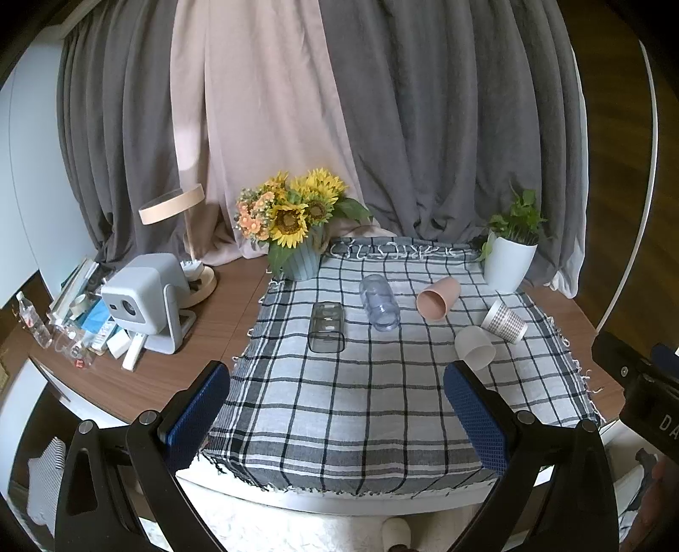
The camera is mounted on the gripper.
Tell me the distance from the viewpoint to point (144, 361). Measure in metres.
approximately 0.461 m

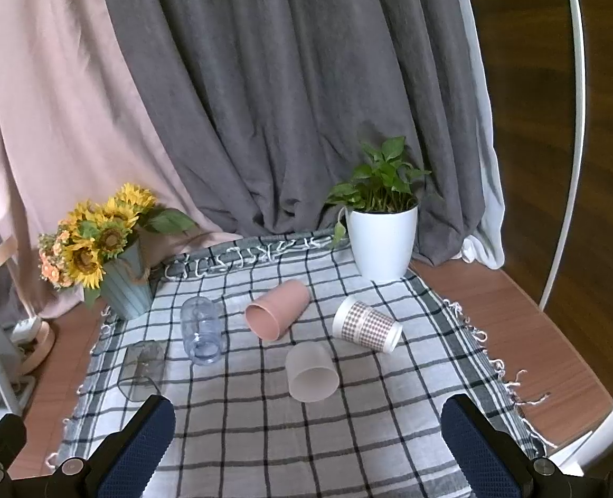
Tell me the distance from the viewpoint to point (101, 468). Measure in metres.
approximately 0.057 m

